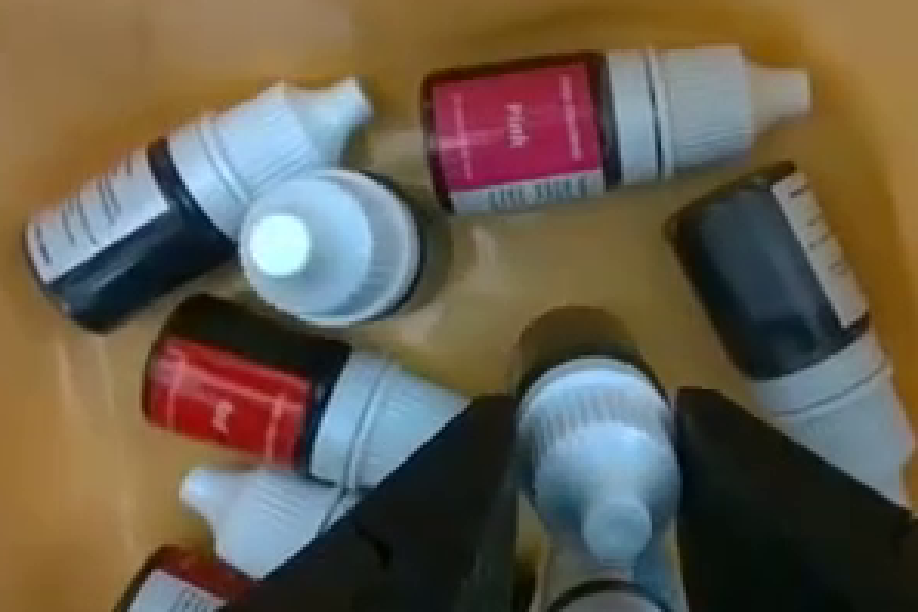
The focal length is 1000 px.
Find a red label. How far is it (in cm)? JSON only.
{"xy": [227, 397], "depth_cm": 12.8}
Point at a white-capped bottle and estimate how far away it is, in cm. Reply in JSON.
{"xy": [143, 227], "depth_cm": 12.9}
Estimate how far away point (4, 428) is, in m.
0.137
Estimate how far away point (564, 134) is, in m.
0.124
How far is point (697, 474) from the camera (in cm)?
9.3
